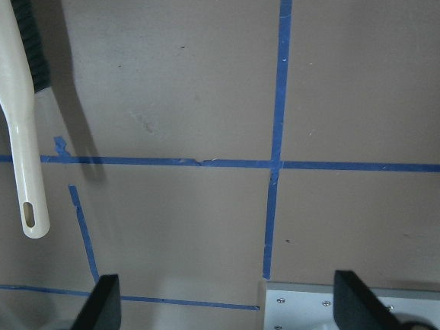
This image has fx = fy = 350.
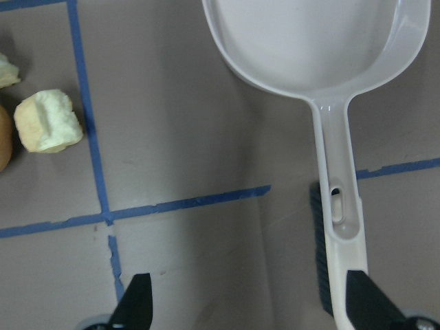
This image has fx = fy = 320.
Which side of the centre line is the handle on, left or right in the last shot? right
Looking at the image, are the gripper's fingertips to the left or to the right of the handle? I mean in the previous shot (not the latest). right
